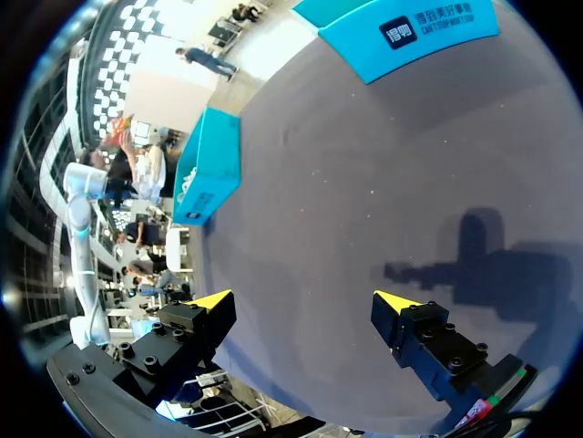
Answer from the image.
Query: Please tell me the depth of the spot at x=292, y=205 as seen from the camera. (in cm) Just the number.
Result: 36.9
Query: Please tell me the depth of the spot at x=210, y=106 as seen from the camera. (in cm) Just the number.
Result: 403.8
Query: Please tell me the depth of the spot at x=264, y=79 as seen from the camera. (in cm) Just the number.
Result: 224.1
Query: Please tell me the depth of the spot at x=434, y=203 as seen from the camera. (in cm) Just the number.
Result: 20.0
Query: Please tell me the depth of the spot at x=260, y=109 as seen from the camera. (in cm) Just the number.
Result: 50.8
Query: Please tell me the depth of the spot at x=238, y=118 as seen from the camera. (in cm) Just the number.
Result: 61.8
